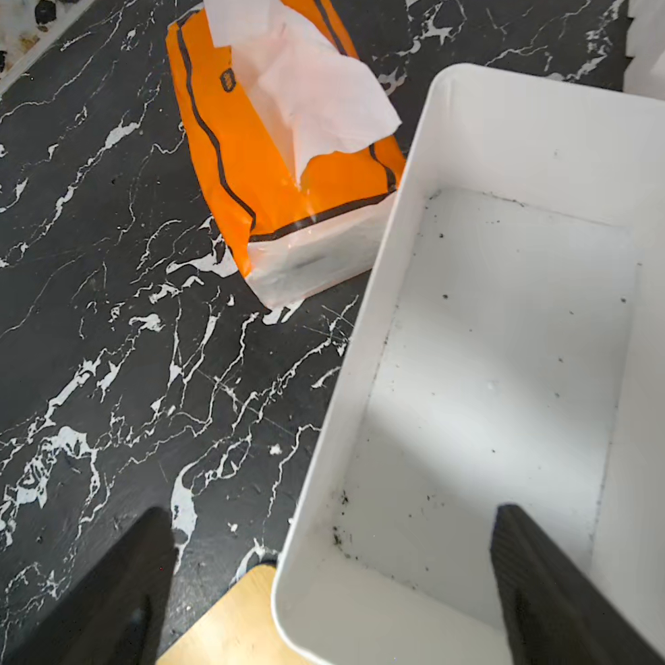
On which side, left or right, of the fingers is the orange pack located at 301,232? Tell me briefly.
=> That's left.
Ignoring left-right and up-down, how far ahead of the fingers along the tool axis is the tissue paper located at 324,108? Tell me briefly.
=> 154 mm forward.
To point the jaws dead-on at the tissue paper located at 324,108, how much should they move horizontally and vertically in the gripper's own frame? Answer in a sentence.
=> Move the gripper 7 mm to the left and 57 mm up.
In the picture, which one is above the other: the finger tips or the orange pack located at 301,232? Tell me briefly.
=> The orange pack located at 301,232 appears above the finger tips in the picture.
